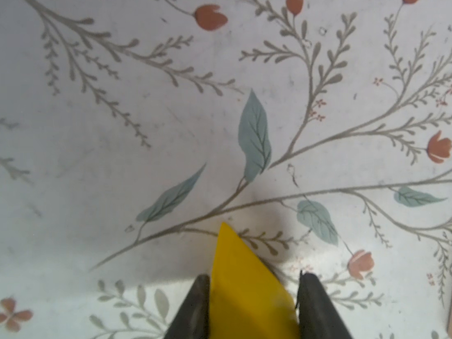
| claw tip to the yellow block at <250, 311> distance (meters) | 0.017 |
